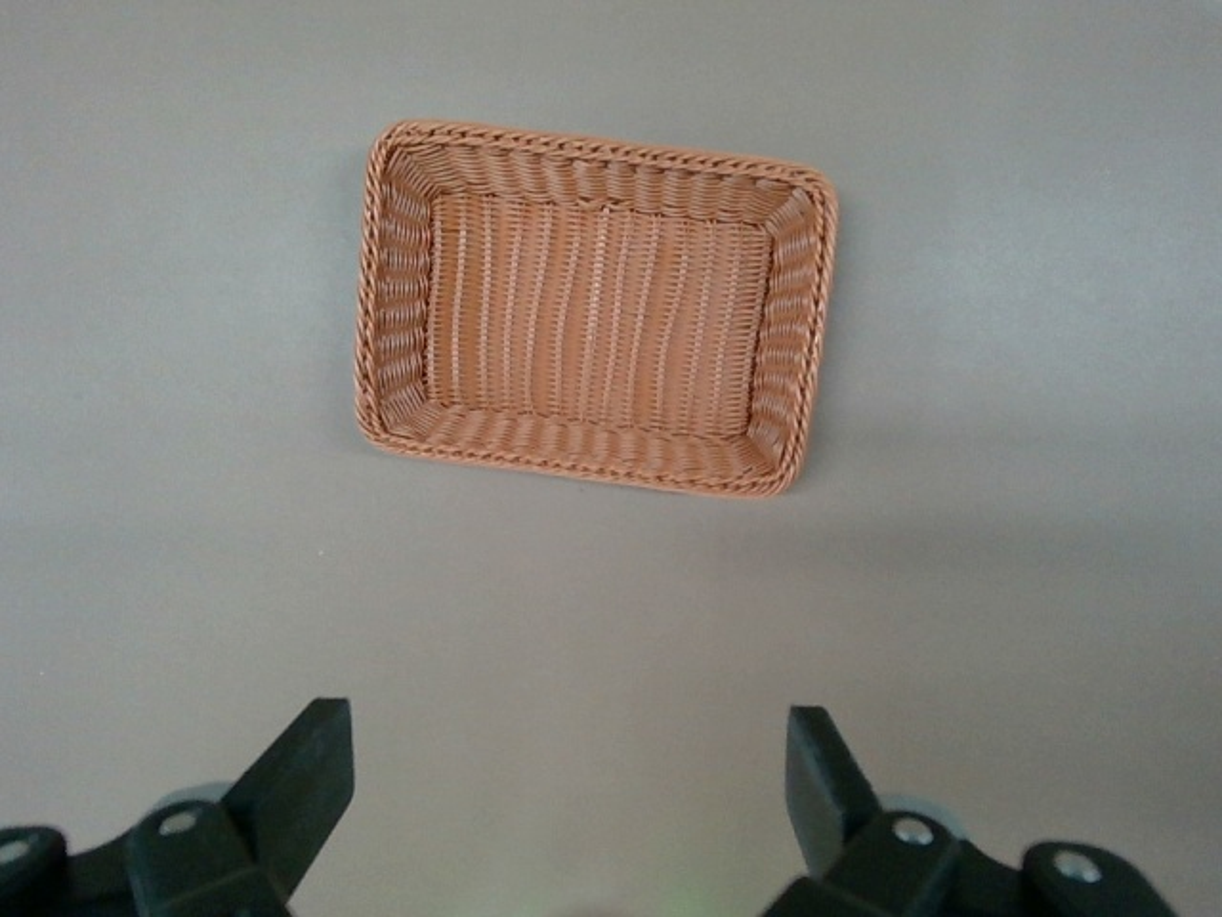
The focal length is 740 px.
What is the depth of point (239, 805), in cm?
11.5
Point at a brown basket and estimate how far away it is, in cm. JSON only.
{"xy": [600, 310], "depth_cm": 60.3}
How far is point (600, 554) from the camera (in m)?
0.640
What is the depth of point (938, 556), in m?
0.629
